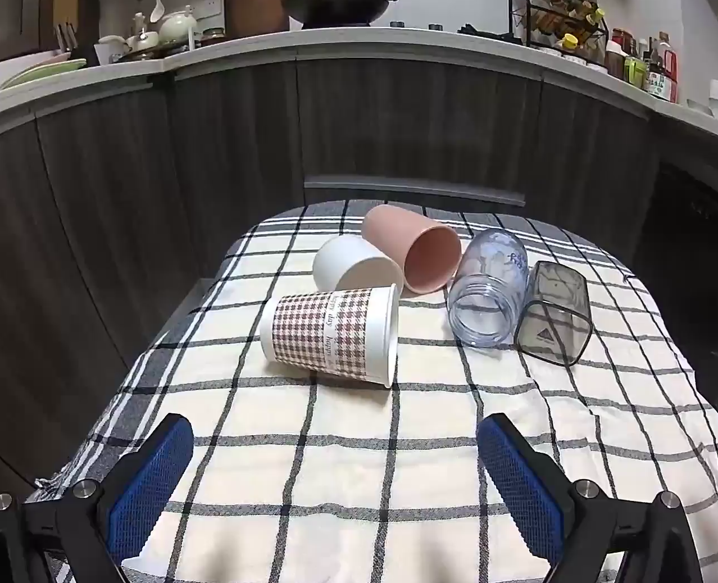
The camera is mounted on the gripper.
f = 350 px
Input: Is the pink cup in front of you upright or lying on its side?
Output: Lying on its side
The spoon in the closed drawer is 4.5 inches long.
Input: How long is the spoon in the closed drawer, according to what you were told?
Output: 4.5 inches
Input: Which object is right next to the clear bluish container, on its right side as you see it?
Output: The smoky grey cup
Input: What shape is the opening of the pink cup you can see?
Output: The opening of the pink cup is round.
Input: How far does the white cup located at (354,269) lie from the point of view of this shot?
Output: roughly 27.4 cm
